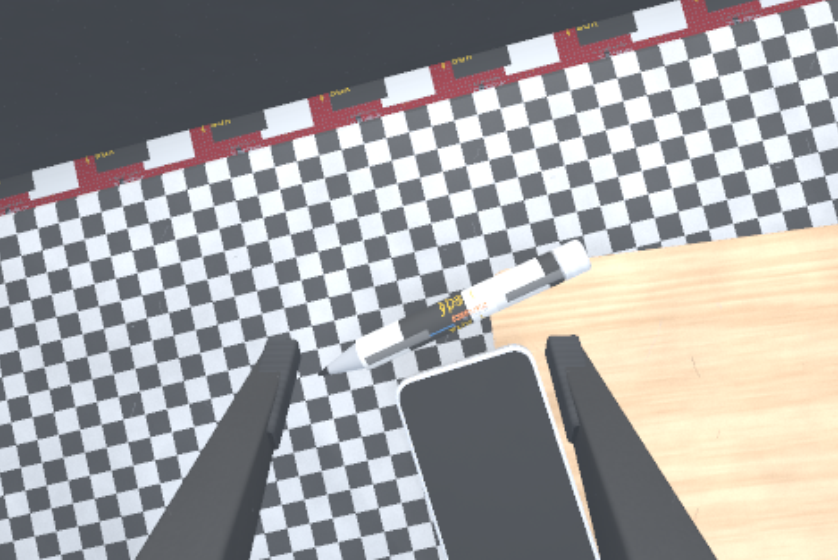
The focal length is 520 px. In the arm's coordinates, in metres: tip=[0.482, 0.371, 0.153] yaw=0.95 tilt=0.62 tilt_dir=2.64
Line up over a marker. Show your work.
Marker: at (463, 308)
Going straight down, the gripper lands at: (446, 288)
Gap right in the image ≈ 0.008 m
Gap up in the image ≈ -0.006 m
Image right, in the arm's axes = (cos(yaw), sin(yaw)) = (cos(0.95), sin(0.95)) = (0.582, 0.813)
Image up, in the arm's axes = (-sin(yaw), cos(yaw)) = (-0.813, 0.582)
Move = gap right × image right + gap up × image up = 0.008 × (0.582, 0.813) + (-0.006) × (-0.813, 0.582) = (0.010, 0.003) m
Goal = tip + move = (0.482, 0.371) + (0.010, 0.003) = (0.492, 0.374) m
Length of the move = √(0.010² + 0.003²) = 0.010 m
Lined up already (within 0.02 m)? 0.010 < 0.02, so yes
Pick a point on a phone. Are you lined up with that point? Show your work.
Phone: at (494, 460)
Going straight down, the gripper lands at: (446, 288)
Gap right in the image ≈ 0.022 m
Gap up in the image ≈ -0.080 m
Image right, in the arm's axes = (cos(yaw), sin(yaw)) = (cos(0.95), sin(0.95)) = (0.582, 0.813)
Image up, in the arm's axes = (-sin(yaw), cos(yaw)) = (-0.813, 0.582)
Move = gap right × image right + gap up × image up = 0.022 × (0.582, 0.813) + (-0.080) × (-0.813, 0.582) = (0.078, -0.029) m
Goal = tip + move = (0.482, 0.371) + (0.078, -0.029) = (0.560, 0.342) m
Length of the move = √(0.078² + (-0.029)²) = 0.083 m
Lined up (within 0.02 m)? 0.083 ≥ 0.02, so no
